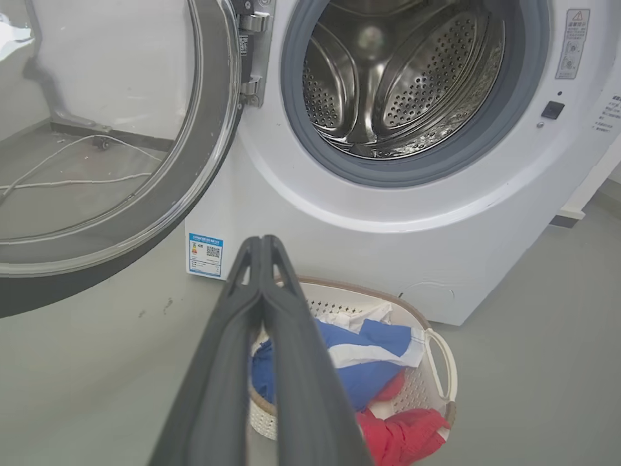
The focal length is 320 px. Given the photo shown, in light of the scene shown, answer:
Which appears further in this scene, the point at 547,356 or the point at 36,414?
the point at 547,356

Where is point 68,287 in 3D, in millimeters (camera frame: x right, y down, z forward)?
(-263, 60, 316)

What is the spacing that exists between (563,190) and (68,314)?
0.88 metres

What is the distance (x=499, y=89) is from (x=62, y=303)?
0.83 m

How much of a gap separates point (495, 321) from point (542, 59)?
59.8cm

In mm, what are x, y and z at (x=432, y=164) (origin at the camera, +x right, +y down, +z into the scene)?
(188, -108, 512)

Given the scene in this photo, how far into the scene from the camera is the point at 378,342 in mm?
544

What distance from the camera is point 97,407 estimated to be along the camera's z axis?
0.46 metres

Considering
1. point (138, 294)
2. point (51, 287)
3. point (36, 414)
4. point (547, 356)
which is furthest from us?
point (547, 356)

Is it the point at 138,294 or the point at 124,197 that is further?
the point at 138,294

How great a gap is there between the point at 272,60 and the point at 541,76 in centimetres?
35.5

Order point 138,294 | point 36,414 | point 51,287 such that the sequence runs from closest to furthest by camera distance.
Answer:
point 51,287
point 36,414
point 138,294

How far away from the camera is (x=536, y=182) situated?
499mm

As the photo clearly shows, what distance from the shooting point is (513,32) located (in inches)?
16.12

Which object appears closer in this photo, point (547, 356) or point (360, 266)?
point (360, 266)

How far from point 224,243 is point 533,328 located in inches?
30.07

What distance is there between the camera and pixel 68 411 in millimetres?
440

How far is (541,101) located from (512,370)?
0.54 metres

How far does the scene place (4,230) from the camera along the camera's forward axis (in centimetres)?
23.5

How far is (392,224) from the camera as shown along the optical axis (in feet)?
1.87

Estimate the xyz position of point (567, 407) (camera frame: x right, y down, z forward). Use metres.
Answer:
(0.506, 0.344, 0.658)

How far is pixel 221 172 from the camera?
504mm

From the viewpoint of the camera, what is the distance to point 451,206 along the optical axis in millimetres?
549
